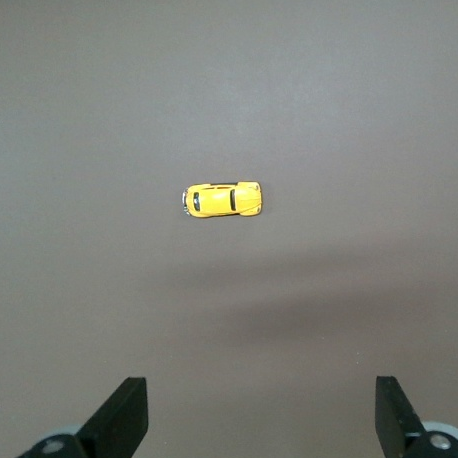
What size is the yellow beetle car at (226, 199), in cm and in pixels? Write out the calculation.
Physical size ≈ 11.2 cm
Opposite edges: (182, 201), (261, 198)
Apparent size = sqrt((261 - 182)^2 + (201 - 198)^2) = 79 px
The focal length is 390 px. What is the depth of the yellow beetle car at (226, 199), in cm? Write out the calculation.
Depth = focal length * physical size / apparent size = 390 * 11.2 / 79 = 55.3 cm
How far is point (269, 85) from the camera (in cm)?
53.7
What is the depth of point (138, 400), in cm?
14.3
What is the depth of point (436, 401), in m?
0.623
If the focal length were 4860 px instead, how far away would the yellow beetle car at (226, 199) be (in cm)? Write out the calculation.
Depth = focal length * physical size / apparent size = 4860 * 11.2 / 79 = 689.0 cm
